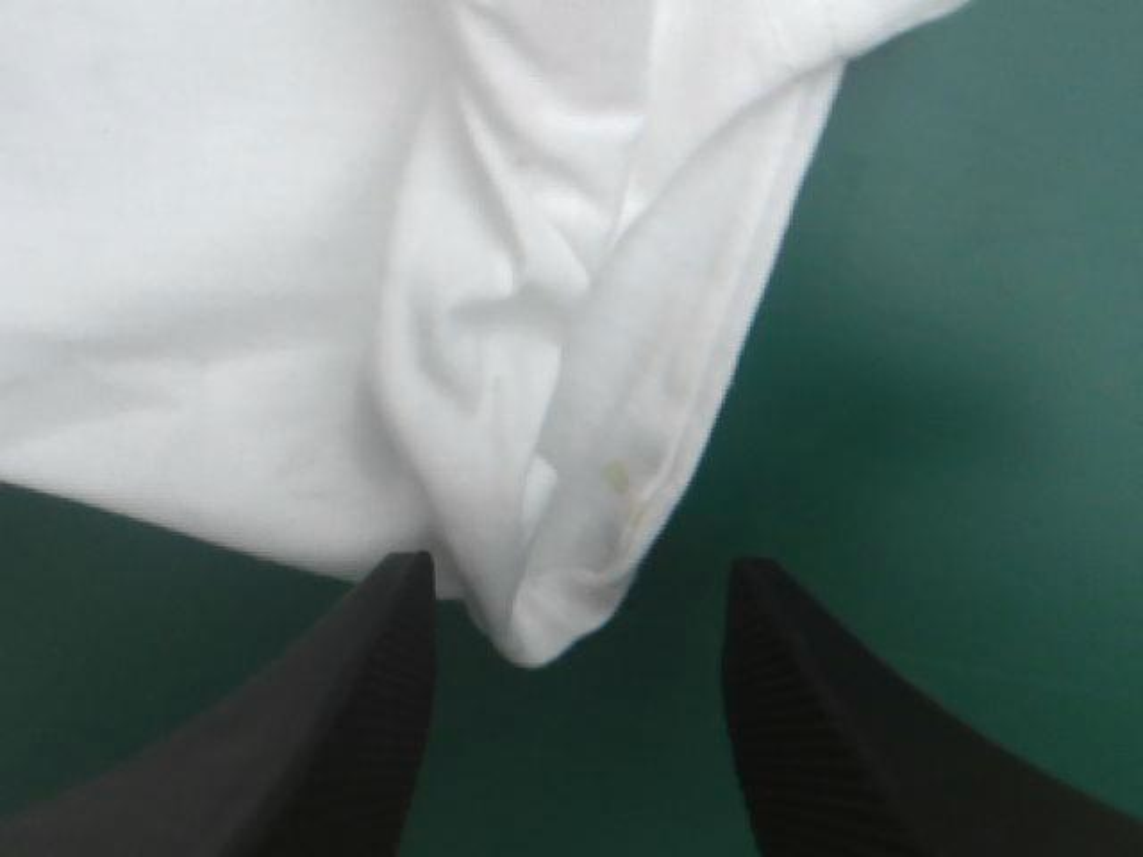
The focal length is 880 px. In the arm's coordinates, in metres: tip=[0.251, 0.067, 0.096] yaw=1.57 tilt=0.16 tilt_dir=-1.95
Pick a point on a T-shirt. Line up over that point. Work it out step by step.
T-shirt: pixel (370, 277)
Going straight down, the gripper lands at: (589, 579)
Error right in the image ≈ -0.033 m
Error up in the image ≈ 0.044 m
Image right, in the arm's axes = (cos(yaw), sin(yaw)) = (cos(1.57), sin(1.57)) = (0.001, 1.000)
Image up, in the arm's axes = (-sin(yaw), cos(yaw)) = (-1.000, 0.001)
Move = error right × image right + error up × image up = -0.033 × (0.001, 1.000) + 0.044 × (-1.000, 0.001) = (-0.044, -0.033) m
Goal = tip + move = (0.251, 0.067) + (-0.044, -0.033) = (0.207, 0.034) m
Distance to move = √((-0.044)² + (-0.033)²) = 0.055 m
Lined up before the move (within 0.02 m)? 0.055 ≥ 0.02, so no
